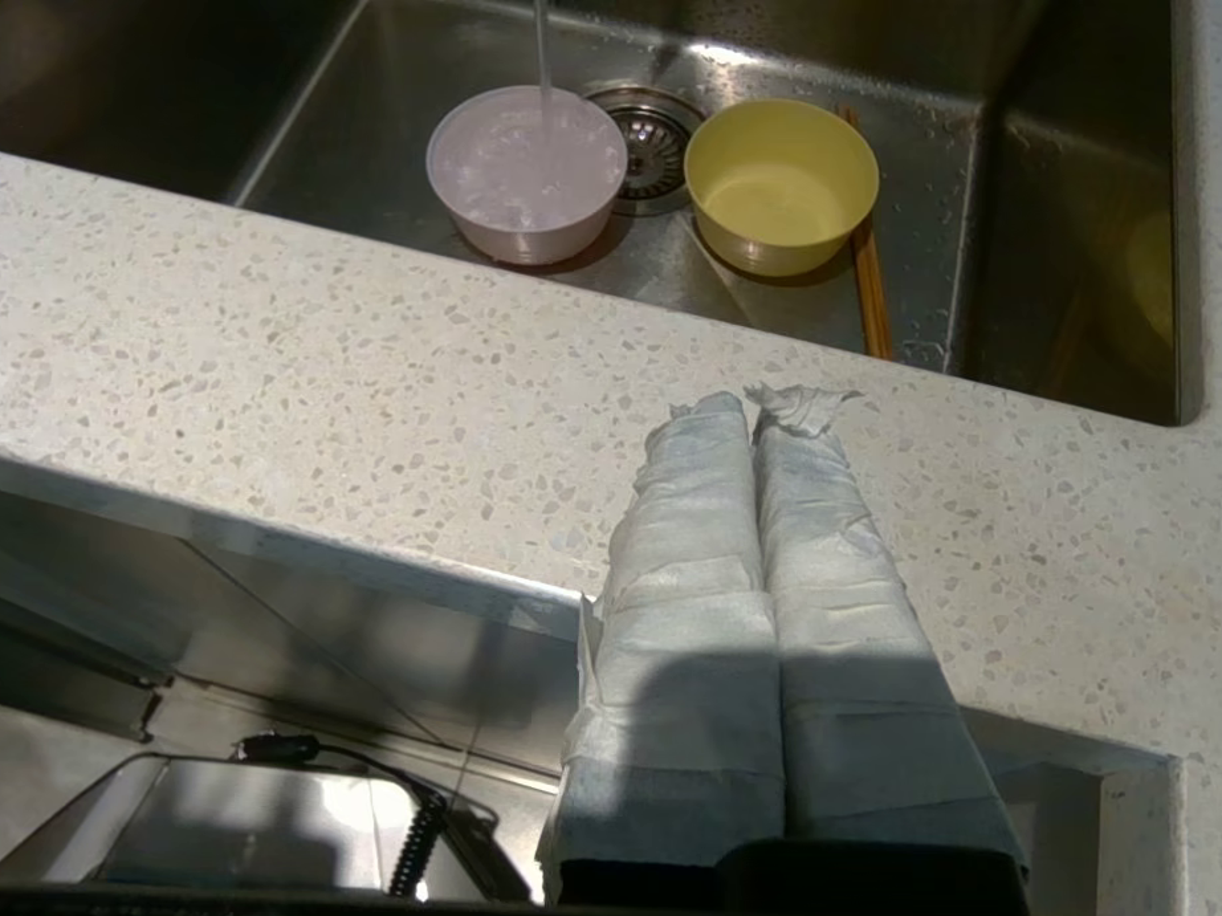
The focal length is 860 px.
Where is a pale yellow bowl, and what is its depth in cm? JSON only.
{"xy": [779, 163], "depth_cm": 56.7}
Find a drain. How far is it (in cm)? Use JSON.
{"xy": [655, 121], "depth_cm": 59.7}
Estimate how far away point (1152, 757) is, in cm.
20.5
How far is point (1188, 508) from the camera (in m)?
0.23
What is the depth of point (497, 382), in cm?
23.8
